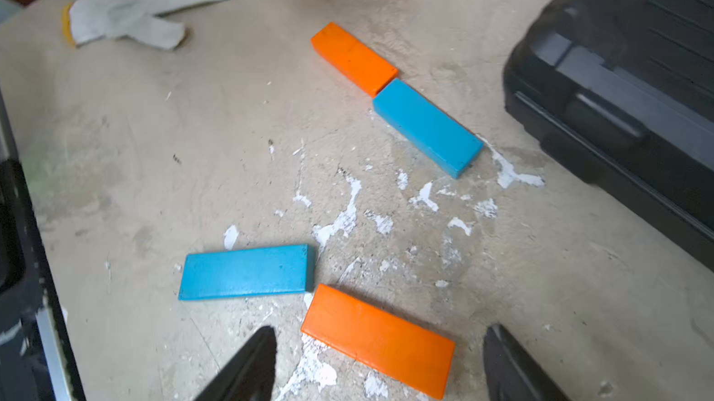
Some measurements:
**Teleop here, how wide is the blue block seen at (442,139) so I can set the jaws? Roughly is fine.**
3 cm

**Of the two, the orange block seen at (409,353) and the blue block seen at (442,139), which one is farther back?**
the blue block

**What would a ruler say the orange block seen at (409,353) is, lengthwise? Roughly is fine.**
9 cm

**I need the length of the blue block seen at (442,139). Roughly is fine.**
9 cm

